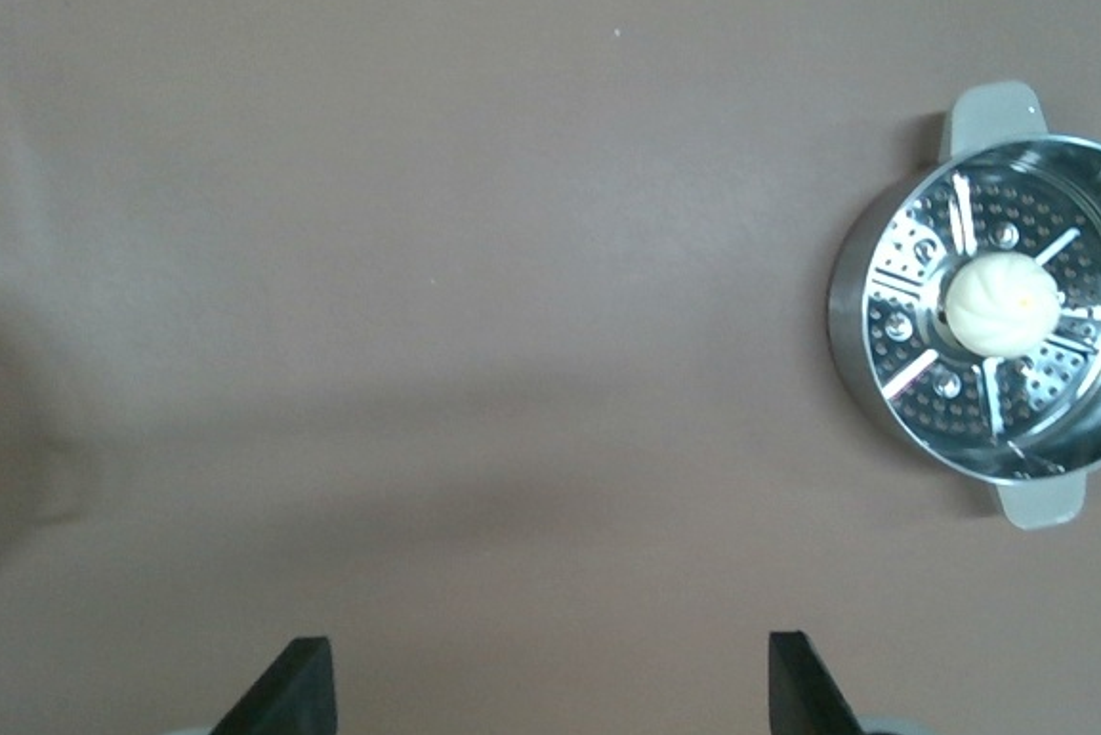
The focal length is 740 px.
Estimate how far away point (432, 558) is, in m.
0.592
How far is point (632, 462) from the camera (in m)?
0.584
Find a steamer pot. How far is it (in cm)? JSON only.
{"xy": [1084, 405], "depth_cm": 56.8}
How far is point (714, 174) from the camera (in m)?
0.557
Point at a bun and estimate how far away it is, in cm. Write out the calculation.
Location: (1000, 302)
Opposite edges: (962, 344), (1040, 265)
Apparent size = √((1040 - 962)² + (344 - 265)²) = 111 px
Actual size ≈ 7.6 cm
Distance = focal length · actual size / apparent size = 740 · 7.6 / 111 = 50.7 cm
